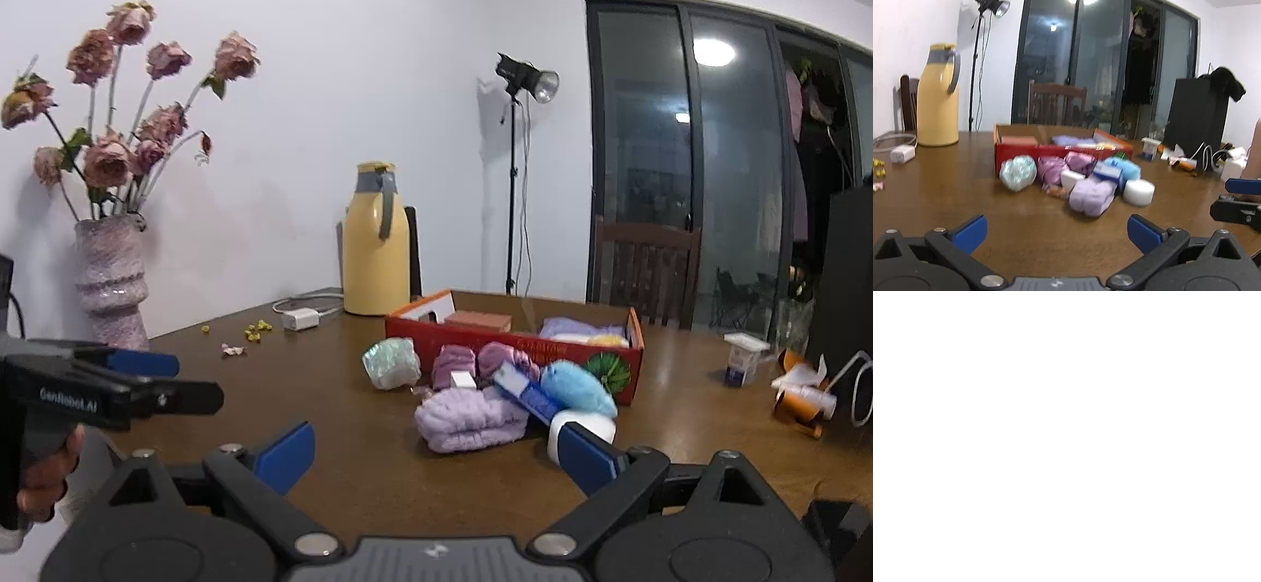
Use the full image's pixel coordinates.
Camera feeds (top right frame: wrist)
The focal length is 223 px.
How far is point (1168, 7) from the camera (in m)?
2.07
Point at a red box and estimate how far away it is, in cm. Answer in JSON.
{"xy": [1059, 152], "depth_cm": 46.8}
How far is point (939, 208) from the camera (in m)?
0.31
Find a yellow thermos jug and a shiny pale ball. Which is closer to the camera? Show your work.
Yellow thermos jug: at (938, 112), depth ≈ 56.3 cm
Shiny pale ball: at (1018, 172), depth ≈ 38.3 cm
Comparison: 38.3 < 56.3
Closer: shiny pale ball
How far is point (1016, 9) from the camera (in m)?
1.74
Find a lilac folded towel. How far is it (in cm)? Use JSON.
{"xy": [1090, 197], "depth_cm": 33.5}
